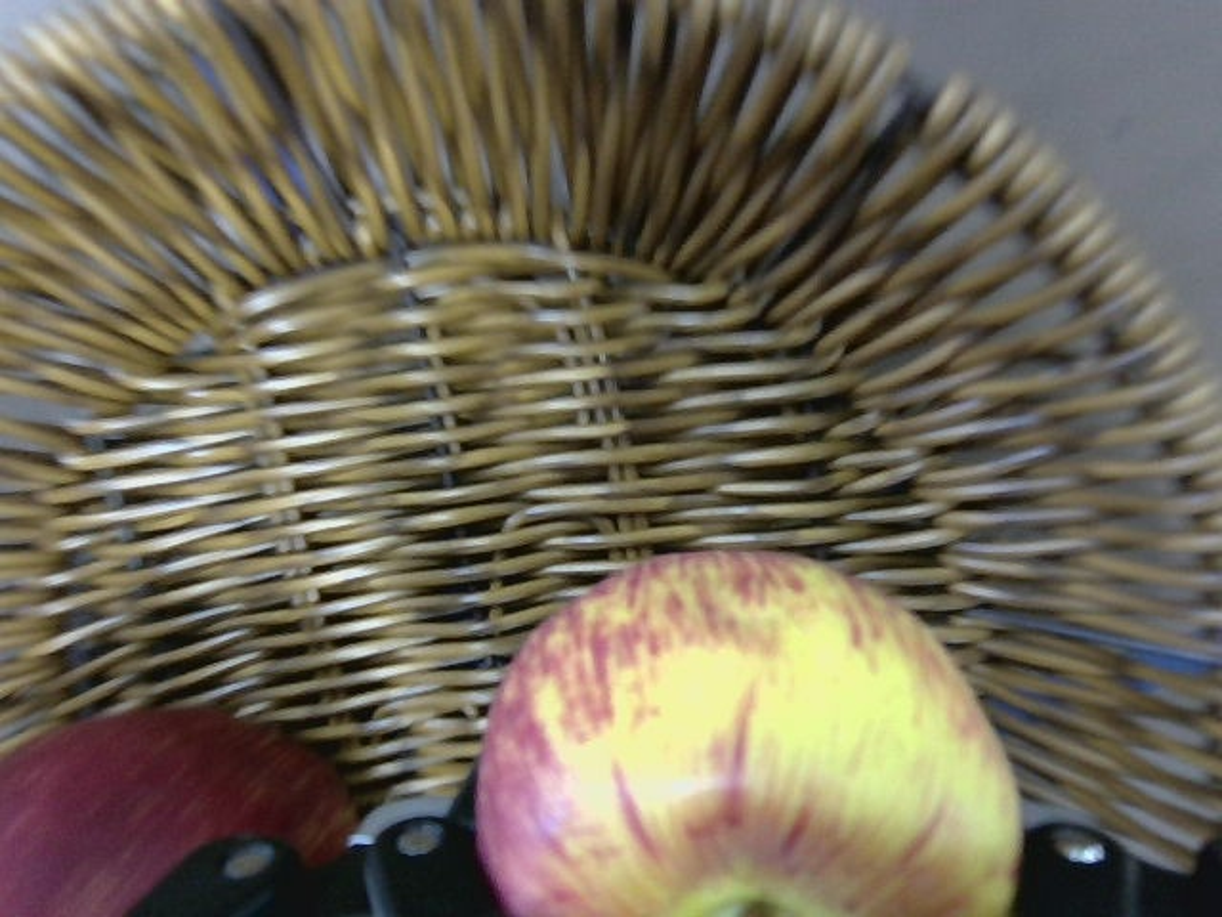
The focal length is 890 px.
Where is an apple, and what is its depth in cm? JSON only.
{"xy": [732, 734], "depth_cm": 9.4}
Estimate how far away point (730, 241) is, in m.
0.144
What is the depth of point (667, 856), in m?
0.093
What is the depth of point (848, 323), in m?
0.147
